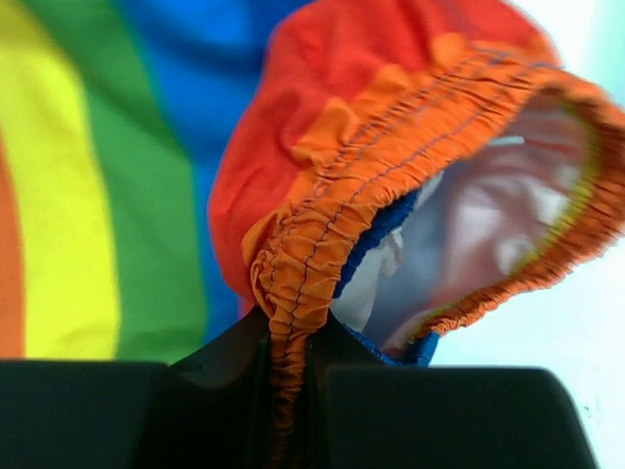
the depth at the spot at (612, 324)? Roughly 36.9 centimeters.
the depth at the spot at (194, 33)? Roughly 24.9 centimeters.
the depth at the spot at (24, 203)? Roughly 27.8 centimeters.
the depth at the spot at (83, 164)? Roughly 27.6 centimeters.
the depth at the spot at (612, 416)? Roughly 38.6 centimeters.
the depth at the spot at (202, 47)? Roughly 25.1 centimeters.
